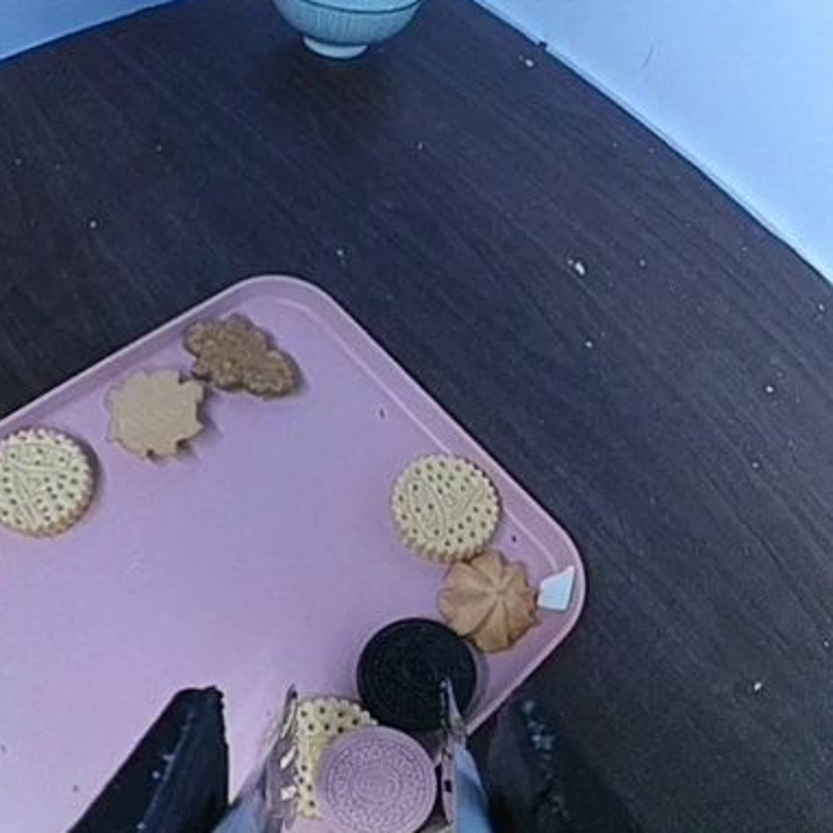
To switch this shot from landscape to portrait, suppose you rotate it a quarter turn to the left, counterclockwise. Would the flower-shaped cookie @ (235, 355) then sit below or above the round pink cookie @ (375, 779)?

below

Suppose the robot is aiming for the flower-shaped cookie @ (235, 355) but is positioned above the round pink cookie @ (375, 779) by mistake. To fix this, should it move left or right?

left

